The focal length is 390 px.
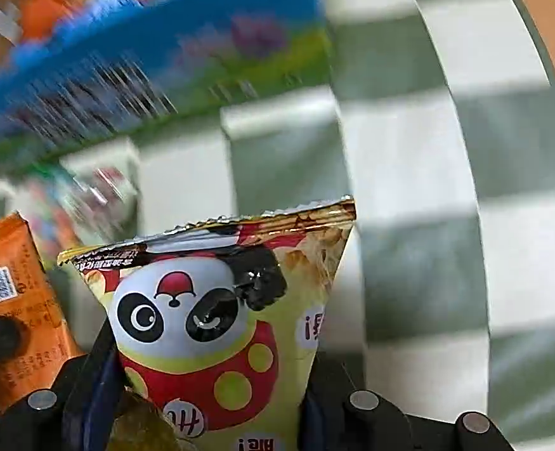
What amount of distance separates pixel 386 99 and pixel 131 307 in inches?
9.01

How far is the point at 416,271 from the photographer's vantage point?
239 millimetres

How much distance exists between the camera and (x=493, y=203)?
0.750ft

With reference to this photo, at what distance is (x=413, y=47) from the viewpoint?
0.26m

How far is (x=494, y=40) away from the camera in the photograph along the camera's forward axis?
23.7cm

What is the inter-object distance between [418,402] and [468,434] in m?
0.17

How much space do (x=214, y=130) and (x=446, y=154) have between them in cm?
16.8

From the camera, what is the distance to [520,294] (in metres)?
0.21

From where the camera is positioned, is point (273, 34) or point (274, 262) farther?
point (273, 34)

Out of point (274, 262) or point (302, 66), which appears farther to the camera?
point (302, 66)

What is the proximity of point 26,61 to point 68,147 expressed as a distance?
113mm

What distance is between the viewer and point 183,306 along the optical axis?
87 mm

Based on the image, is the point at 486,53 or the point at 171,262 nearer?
the point at 171,262

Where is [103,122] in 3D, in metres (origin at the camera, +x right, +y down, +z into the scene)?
(-0.138, -0.084, 0.286)

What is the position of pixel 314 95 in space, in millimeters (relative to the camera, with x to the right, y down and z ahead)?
(29, -92, 272)

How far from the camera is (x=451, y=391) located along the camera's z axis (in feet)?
0.70

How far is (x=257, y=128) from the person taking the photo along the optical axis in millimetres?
279

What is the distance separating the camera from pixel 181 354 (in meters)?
0.09

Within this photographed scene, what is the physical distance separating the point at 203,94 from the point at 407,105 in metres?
0.15

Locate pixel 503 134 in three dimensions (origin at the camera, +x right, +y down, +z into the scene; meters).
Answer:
(0.157, -0.059, 0.230)

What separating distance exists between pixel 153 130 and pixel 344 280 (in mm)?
189
